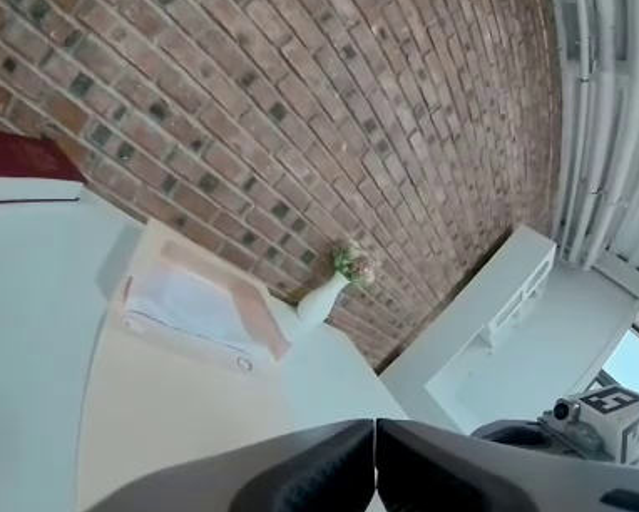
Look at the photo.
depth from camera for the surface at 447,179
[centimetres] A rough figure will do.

99 centimetres.

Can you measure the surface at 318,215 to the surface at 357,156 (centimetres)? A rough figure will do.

22 centimetres.

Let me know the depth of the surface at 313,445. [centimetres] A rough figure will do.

7 centimetres.

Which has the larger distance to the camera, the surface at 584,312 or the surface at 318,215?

The surface at 584,312.

